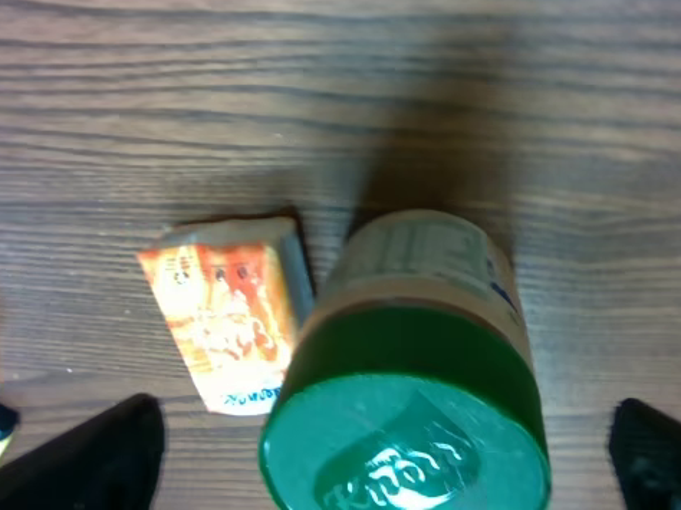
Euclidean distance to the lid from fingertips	0.4 cm.
